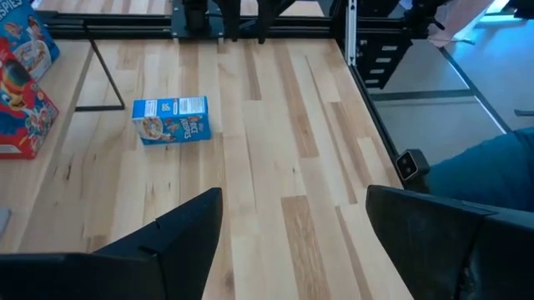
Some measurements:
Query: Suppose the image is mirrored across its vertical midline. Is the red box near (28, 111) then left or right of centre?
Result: Right.
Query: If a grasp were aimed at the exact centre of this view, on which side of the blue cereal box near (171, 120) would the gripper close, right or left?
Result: Right.
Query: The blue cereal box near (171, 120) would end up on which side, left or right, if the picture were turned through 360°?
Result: Left.
